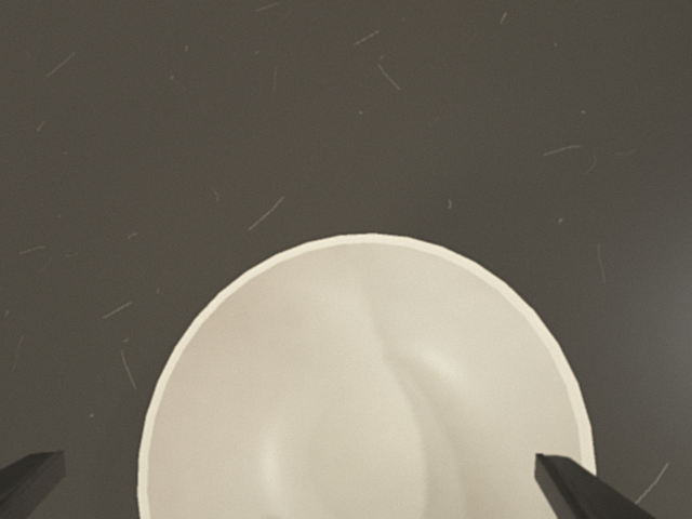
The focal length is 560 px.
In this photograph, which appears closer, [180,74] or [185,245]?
[185,245]

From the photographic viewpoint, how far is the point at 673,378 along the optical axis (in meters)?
0.19

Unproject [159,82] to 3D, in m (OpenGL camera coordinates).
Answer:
(-0.101, 0.096, -0.302)

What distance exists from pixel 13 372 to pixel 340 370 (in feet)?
0.50

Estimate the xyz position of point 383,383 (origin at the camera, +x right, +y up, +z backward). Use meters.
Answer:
(0.014, -0.046, -0.205)

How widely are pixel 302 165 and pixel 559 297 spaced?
12.6cm

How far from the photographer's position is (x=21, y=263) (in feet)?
0.90

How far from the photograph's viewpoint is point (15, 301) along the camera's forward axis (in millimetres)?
265

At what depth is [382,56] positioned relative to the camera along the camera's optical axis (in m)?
0.27

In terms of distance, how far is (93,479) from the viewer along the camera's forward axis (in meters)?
0.22

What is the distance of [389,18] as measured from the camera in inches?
11.10

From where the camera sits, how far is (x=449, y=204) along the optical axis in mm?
233

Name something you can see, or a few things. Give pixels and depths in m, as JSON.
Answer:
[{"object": "bowl", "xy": [361, 394], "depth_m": 0.206}]

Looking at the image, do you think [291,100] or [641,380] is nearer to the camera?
[641,380]

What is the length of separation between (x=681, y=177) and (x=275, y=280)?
6.31 inches

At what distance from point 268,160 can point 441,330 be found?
12.2cm

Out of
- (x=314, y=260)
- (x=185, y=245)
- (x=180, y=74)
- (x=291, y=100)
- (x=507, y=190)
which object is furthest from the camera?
(x=180, y=74)

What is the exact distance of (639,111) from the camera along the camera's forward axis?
0.23m
